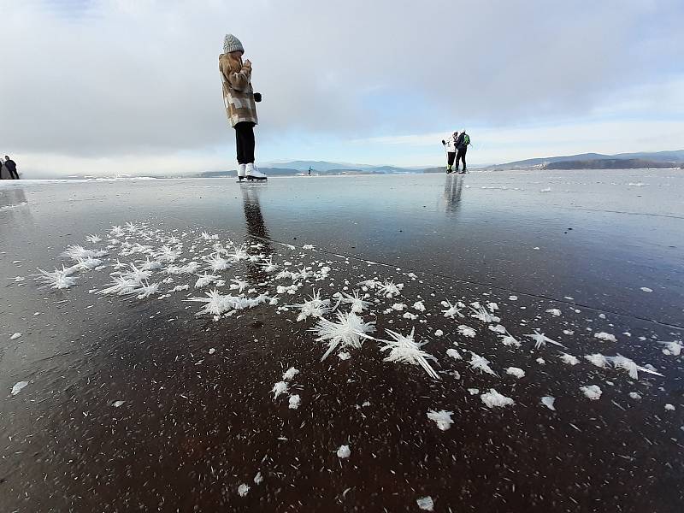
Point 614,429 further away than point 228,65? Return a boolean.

False

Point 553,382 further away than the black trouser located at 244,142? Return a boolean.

False

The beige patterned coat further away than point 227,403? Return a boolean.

True

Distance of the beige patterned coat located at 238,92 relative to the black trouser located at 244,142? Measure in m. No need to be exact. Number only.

0.6

